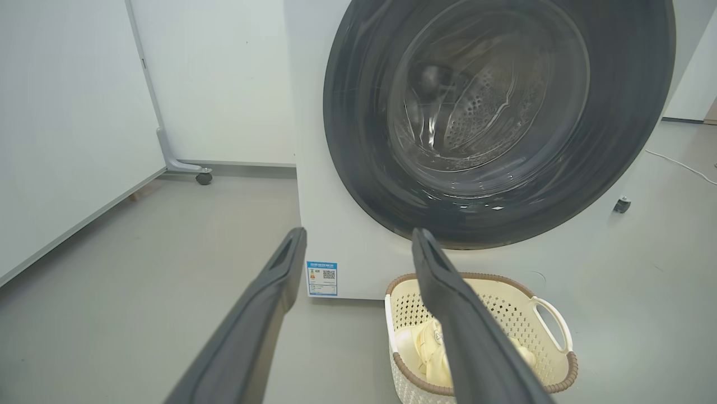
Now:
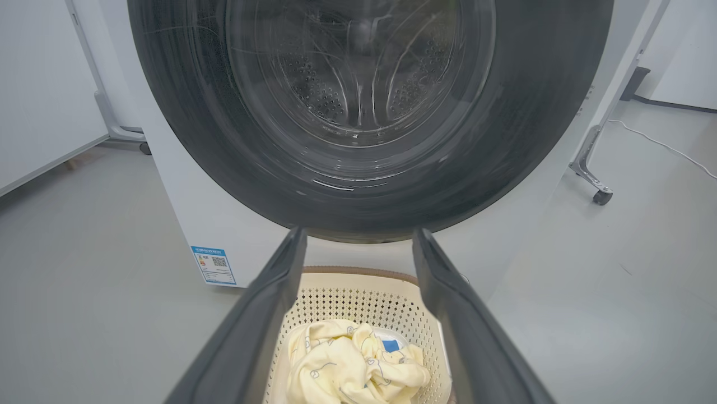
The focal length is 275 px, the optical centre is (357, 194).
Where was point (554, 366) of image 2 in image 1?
[621, 349]
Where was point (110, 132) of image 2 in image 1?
[167, 165]
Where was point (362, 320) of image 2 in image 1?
hidden
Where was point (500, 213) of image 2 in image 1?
[577, 220]
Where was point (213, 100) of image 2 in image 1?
[369, 139]
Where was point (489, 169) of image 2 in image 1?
[580, 185]
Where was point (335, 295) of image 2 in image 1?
hidden
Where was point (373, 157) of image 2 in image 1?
[476, 180]
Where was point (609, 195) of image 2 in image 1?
[628, 204]
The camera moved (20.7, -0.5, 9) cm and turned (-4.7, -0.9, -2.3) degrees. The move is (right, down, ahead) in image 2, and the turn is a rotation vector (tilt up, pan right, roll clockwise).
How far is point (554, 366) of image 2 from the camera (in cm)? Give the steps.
Match in image 1: (621, 349)
Lens distortion: too large to triangulate
Depth by eye ≈ 49.6 cm
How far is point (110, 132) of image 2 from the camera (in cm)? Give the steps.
Match in image 1: (167, 165)
Lens distortion: too large to triangulate
Depth by eye ≈ 107.4 cm
